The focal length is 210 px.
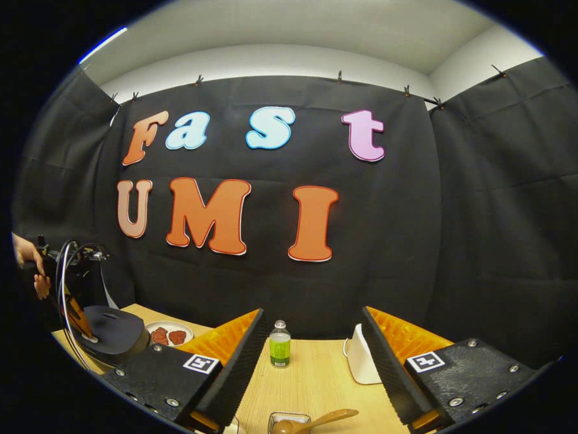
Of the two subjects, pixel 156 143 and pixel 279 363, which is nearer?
pixel 279 363

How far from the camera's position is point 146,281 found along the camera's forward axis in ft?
2.481

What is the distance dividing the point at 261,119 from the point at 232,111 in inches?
6.21

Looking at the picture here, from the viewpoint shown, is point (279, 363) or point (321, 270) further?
point (321, 270)

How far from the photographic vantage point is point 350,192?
2.495ft

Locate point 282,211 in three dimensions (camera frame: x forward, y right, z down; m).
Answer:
(0.754, -0.024, -0.023)

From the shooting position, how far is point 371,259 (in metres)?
0.731

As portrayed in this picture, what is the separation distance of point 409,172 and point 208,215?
0.858 m

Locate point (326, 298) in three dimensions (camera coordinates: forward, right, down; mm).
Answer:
(722, 138, 352)

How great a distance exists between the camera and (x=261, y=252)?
29.35 inches

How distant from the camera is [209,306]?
2.426ft

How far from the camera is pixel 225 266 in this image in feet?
2.453

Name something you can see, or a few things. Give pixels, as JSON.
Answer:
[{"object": "holder", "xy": [289, 427]}, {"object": "cooker", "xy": [115, 330]}, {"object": "bench", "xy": [311, 382]}]

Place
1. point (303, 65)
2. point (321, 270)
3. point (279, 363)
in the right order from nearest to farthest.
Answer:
point (279, 363)
point (321, 270)
point (303, 65)

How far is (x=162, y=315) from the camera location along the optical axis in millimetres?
701

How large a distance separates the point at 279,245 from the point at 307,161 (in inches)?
14.87

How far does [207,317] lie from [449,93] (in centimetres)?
303.8

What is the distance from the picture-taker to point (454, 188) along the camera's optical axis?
725 mm
